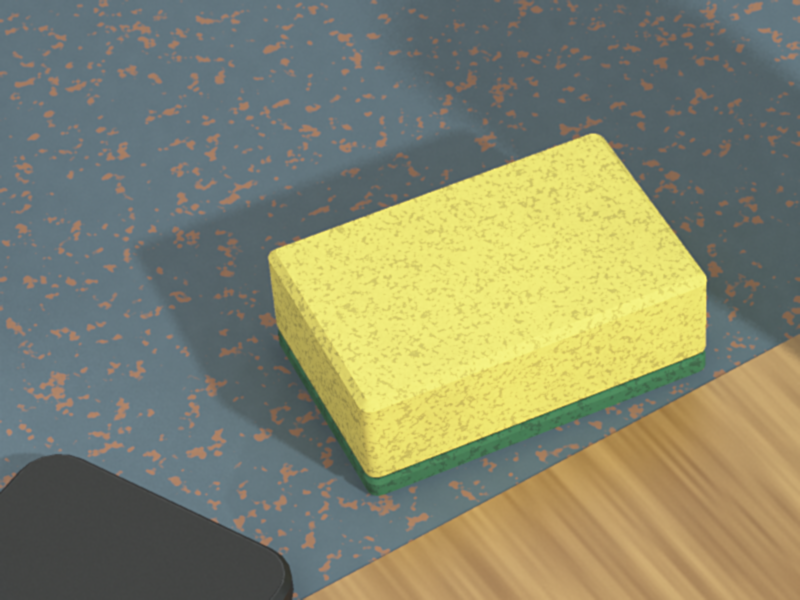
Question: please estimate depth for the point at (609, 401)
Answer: 81.8 cm

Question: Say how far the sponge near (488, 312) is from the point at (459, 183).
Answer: 4.5 cm

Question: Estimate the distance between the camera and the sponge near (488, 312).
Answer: 79.9 cm

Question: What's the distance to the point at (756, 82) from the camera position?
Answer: 89.7 cm

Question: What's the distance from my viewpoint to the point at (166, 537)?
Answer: 78.9 cm

